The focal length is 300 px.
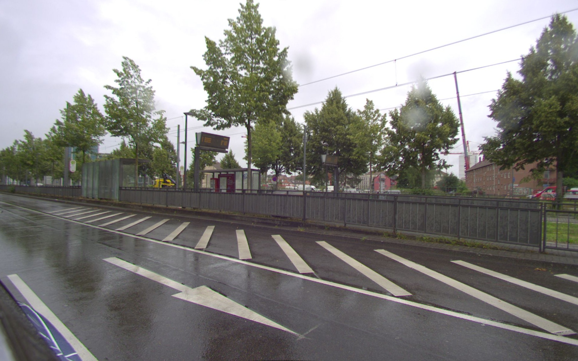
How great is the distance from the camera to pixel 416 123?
2851 centimetres

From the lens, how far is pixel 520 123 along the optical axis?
25242 millimetres

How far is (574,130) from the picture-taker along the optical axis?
21.4m

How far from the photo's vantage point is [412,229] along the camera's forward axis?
730 cm

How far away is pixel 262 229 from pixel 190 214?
195 inches

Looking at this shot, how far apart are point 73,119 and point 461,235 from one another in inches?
1073

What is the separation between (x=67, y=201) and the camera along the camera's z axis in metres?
25.1

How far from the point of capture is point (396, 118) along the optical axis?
29223mm

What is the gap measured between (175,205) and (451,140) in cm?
2665

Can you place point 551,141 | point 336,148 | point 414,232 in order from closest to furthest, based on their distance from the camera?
point 414,232
point 551,141
point 336,148

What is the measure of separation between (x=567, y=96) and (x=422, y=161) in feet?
37.0

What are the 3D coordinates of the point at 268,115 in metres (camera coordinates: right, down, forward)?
(-0.61, -2.39, 11.46)

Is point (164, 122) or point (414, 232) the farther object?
point (164, 122)

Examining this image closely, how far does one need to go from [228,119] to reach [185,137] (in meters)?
2.87

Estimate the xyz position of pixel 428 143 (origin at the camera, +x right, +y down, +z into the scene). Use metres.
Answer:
(14.70, -3.59, 30.75)

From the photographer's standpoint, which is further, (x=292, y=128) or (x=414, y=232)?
(x=292, y=128)

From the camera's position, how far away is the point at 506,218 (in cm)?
609

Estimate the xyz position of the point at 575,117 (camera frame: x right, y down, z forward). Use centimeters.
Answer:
(2079, -433, 2148)

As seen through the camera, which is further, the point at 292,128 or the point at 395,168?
the point at 292,128

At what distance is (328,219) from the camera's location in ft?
29.1

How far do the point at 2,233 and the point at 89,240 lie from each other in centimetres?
384

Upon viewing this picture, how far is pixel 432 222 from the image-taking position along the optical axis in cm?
702

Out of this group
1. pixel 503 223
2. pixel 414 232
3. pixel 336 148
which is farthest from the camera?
pixel 336 148
